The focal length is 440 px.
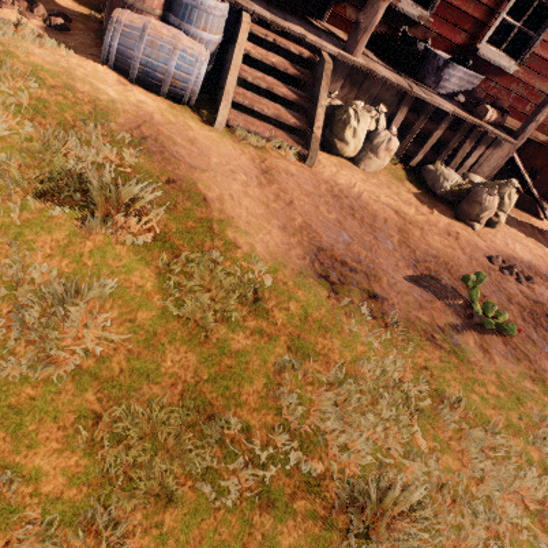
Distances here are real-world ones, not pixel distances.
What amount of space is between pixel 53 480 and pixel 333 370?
1936 millimetres

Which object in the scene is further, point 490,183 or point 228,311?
point 490,183

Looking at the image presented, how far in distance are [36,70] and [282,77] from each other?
3.57 meters

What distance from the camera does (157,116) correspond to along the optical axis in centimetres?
422

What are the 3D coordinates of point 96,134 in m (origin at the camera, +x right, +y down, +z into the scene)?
(-1.49, -1.16, 3.58)

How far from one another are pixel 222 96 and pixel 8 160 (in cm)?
262

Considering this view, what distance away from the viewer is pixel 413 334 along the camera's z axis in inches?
152

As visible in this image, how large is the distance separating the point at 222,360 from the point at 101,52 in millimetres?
3922

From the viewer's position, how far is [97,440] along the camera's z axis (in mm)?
2305

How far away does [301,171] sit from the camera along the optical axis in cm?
509

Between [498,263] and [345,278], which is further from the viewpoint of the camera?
[498,263]

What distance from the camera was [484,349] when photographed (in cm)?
429

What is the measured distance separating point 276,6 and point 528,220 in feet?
18.9

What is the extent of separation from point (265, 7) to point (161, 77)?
101 inches

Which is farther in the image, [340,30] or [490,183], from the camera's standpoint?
[340,30]

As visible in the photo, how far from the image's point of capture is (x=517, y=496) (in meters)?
3.19

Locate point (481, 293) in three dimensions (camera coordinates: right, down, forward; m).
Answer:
(2.29, 0.23, 5.05)

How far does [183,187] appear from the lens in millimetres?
3679

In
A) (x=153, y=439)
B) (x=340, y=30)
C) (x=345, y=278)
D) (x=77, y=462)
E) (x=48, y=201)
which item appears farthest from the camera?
(x=340, y=30)

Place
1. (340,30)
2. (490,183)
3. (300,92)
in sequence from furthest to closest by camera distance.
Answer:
(340,30)
(490,183)
(300,92)

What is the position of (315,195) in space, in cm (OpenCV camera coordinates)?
(43, -84, 479)

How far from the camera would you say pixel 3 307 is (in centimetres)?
243

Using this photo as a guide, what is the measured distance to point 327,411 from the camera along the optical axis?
2895 millimetres
